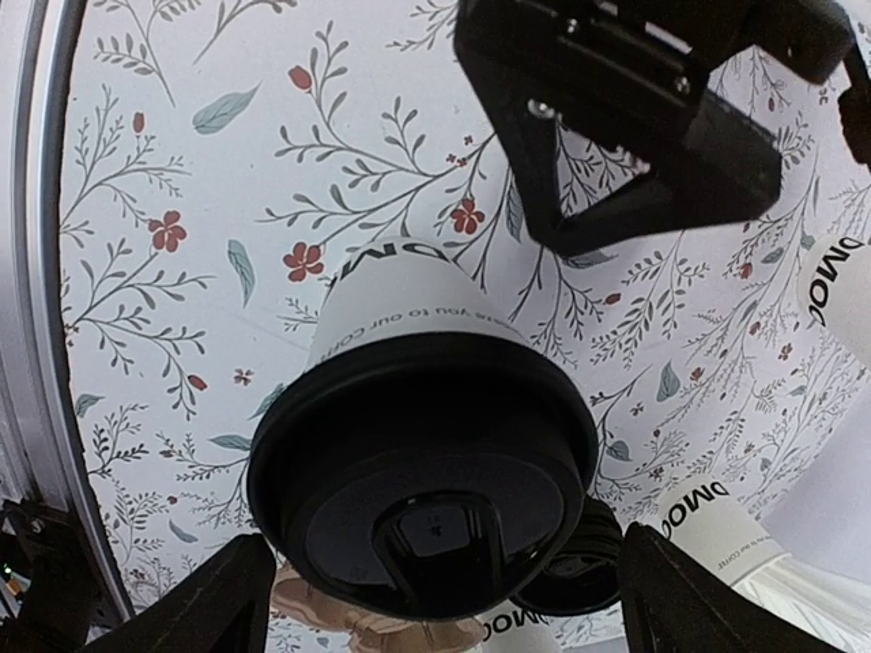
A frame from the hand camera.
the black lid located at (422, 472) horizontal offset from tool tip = left 0.4cm
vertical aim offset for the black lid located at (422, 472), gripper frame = up 2.5cm
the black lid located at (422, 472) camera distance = 8.5cm
